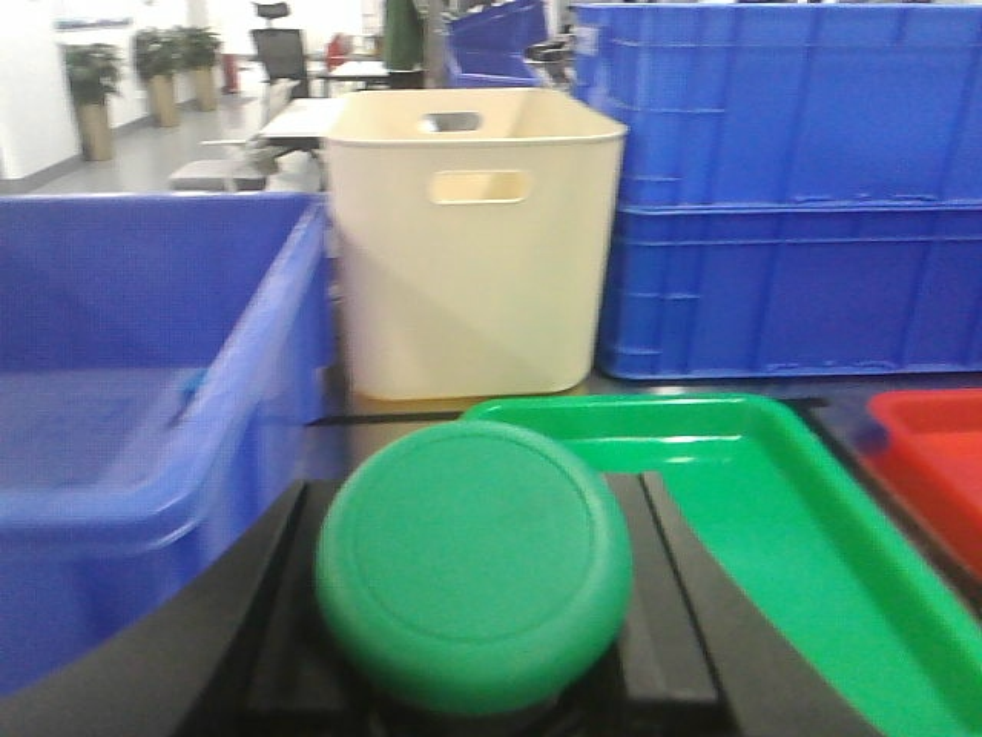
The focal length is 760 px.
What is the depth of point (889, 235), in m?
0.660
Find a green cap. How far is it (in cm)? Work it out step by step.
Position in the image: (471, 571)
Endpoints: (367, 674), (581, 460)
Size in pixels = √((581 − 367)² + (674 − 460)²) = 303 px
Actual size ≈ 3.6 cm
Distance = focal length × actual size ÷ size in pixels = 760 × 3.6 ÷ 303 = 9.0 cm
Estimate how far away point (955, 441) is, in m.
0.604
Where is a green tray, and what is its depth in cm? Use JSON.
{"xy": [778, 513], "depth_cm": 52.0}
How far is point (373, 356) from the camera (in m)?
0.647
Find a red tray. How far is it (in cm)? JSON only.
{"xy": [929, 461], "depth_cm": 52.7}
